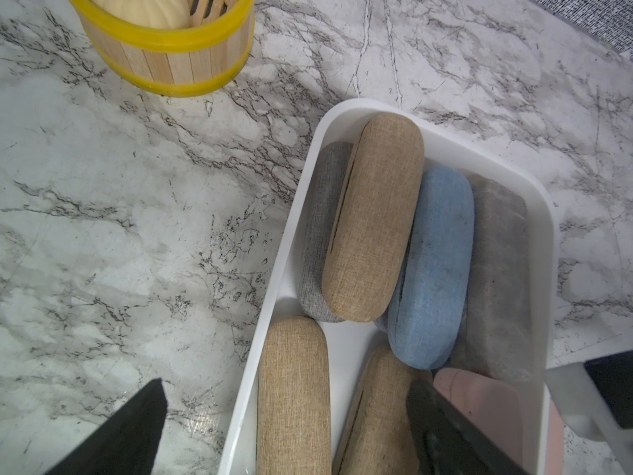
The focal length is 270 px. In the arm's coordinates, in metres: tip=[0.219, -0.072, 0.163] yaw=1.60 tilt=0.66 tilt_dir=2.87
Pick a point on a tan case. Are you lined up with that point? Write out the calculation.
Tan case: at (291, 395)
Spot straight below the gripper: (250, 342)
Offset right in the image ≈ 0.037 m
Offset up in the image ≈ -0.044 m
Image right, in the arm's axes = (cos(yaw), sin(yaw)) = (cos(1.60), sin(1.60)) = (-0.029, 1.000)
Image up, in the arm's axes = (-sin(yaw), cos(yaw)) = (-1.000, -0.029)
Move = offset right × image right + offset up × image up = 0.037 × (-0.029, 1.000) + (-0.044) × (-1.000, -0.029) = (0.043, 0.038) m
New position = tip + move = (0.219, -0.072) + (0.043, 0.038) = (0.262, -0.034) m
Length of the move = √(0.043² + 0.038²) = 0.057 m
Lined up (within 0.02 m)? 0.057 ≥ 0.02, so no
